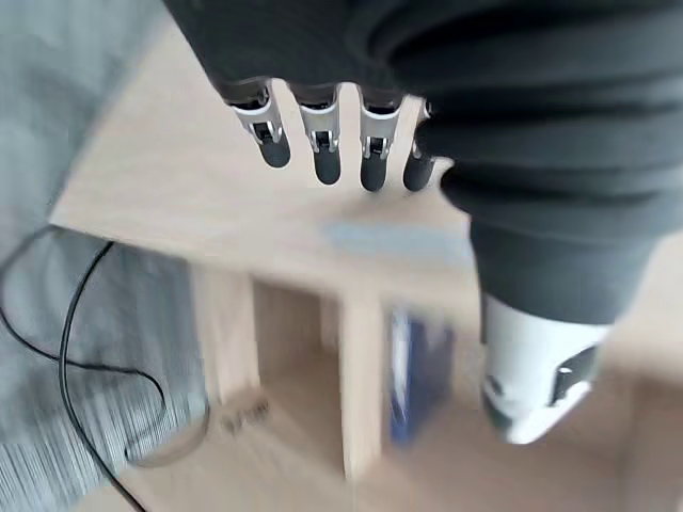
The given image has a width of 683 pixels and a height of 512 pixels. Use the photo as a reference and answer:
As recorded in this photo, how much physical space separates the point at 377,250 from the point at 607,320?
140mm

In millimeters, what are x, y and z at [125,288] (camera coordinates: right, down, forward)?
(-437, 27, 656)

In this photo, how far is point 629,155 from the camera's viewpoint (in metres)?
0.051

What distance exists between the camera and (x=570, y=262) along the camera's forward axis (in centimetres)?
6.3

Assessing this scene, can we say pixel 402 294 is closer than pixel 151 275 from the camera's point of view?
Yes

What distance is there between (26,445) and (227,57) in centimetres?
79.9

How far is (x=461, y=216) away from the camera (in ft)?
0.585

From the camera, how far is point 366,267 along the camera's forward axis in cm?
20.0

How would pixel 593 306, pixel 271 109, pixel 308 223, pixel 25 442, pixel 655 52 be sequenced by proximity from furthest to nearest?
pixel 25 442, pixel 308 223, pixel 271 109, pixel 593 306, pixel 655 52

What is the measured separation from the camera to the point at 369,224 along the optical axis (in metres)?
0.206

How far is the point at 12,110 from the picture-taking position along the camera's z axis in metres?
0.493

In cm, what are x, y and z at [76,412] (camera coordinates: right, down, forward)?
(-50.7, 25.6, 62.2)

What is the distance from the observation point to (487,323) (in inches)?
3.23

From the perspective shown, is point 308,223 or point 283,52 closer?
point 283,52

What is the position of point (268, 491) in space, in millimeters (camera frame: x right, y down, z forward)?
(-134, 360, 557)

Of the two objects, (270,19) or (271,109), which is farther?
(271,109)

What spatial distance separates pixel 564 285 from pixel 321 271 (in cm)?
16.0

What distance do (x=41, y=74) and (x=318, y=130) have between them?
0.642m

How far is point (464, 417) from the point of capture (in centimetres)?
67.7

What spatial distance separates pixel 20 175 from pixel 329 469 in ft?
2.240

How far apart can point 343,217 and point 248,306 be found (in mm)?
650

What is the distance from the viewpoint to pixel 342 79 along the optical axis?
7.8cm

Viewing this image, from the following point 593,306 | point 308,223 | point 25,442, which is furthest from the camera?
point 25,442
